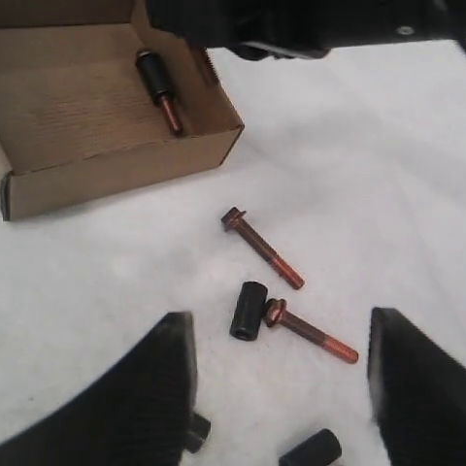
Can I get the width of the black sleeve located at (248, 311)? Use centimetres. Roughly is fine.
2 centimetres.

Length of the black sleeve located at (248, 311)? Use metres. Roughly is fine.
0.04 metres.

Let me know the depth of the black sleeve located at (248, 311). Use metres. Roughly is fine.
0.29 metres.

